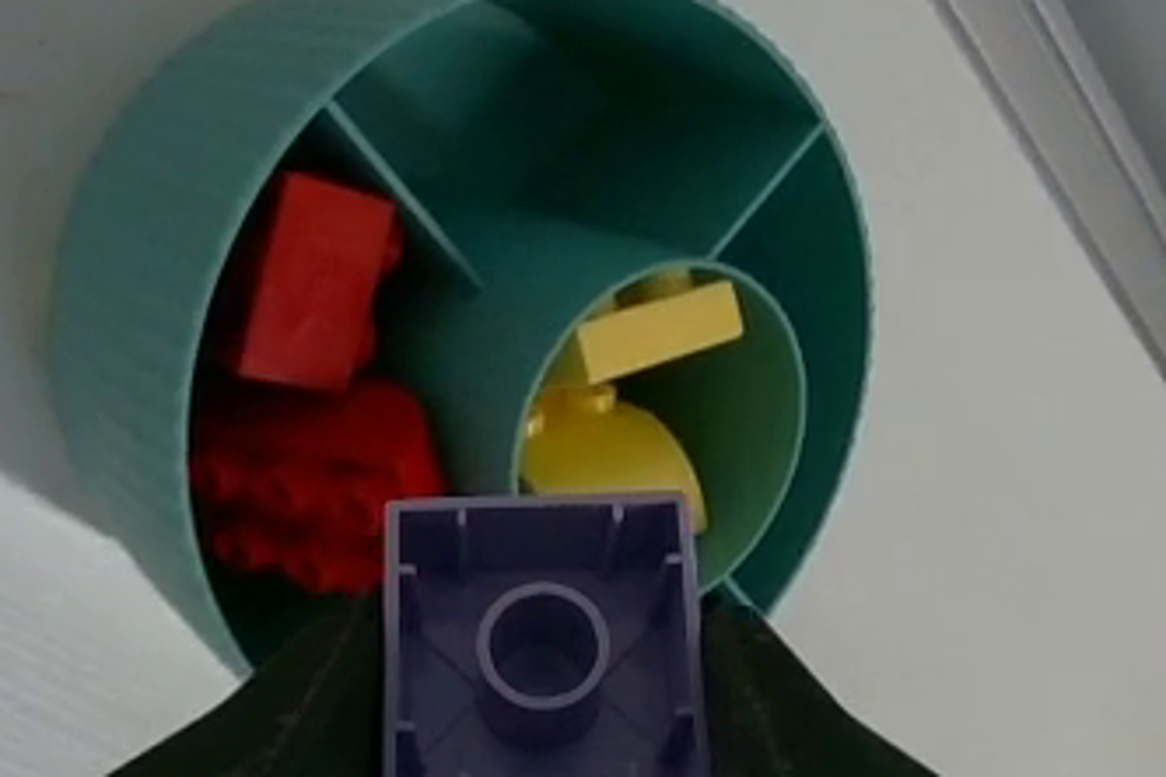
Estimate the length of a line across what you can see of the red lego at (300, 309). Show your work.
Real span ≈ 3.2 cm
Edges: (280, 384), (335, 185)
Span in pixels = √((335 − 280)² + (384 − 185)²) = 206 px
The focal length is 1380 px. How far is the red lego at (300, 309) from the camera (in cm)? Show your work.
Distance = focal length × real span / span in pixels = 1380 × 3.2 / 206 = 21.4 cm
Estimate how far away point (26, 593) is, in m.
0.287
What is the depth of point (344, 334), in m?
0.216
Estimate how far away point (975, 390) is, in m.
0.469
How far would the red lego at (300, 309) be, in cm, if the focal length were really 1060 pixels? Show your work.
Distance = focal length × real span / span in pixels = 1060 × 3.2 / 206 = 16.5 cm
